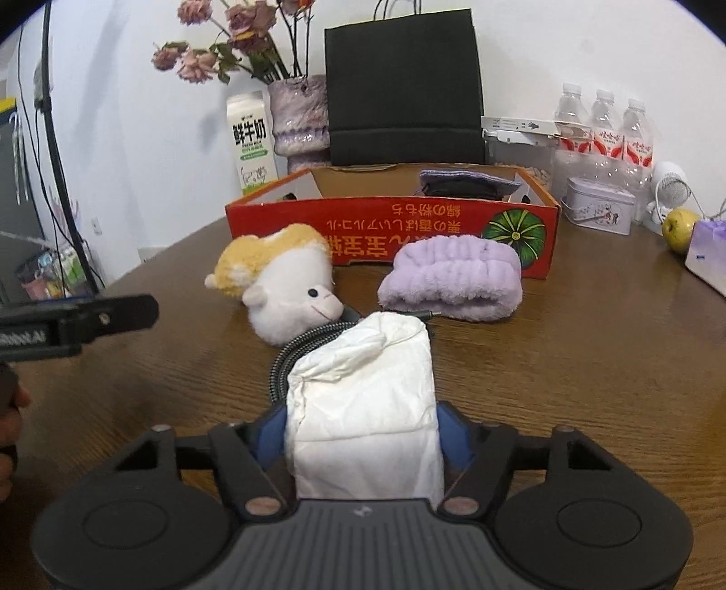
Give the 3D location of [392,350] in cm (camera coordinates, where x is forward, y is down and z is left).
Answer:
(13.6, 0.9, -1.1)

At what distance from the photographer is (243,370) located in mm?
214

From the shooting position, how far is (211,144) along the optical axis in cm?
72.5

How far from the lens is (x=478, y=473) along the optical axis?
6.7 centimetres

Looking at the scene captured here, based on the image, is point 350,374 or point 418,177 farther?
point 418,177

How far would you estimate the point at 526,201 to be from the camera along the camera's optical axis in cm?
34.5

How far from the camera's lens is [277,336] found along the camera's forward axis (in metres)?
0.211

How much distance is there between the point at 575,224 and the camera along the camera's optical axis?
408 millimetres

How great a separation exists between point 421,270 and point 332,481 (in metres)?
0.164

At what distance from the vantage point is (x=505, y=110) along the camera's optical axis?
1.520 ft

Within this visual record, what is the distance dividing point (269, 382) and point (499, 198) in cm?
26.1

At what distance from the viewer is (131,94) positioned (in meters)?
0.701

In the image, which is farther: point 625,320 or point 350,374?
point 625,320

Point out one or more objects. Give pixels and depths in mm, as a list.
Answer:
- white crinkled tissue pack (363, 400): 119 mm

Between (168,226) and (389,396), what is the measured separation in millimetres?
1133

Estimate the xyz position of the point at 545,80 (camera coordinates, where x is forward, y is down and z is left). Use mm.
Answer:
(397, -423, -311)

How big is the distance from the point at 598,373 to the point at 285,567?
8.31 inches

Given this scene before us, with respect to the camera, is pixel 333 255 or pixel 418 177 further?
pixel 418 177
